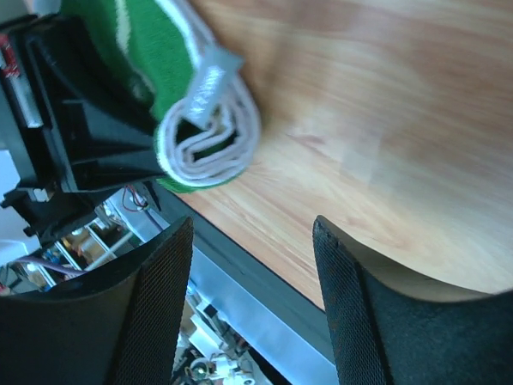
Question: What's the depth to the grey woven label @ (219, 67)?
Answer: I'd estimate 12.4 centimetres.

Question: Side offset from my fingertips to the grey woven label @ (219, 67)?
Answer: 1.3 centimetres to the left to line up with the grey woven label @ (219, 67).

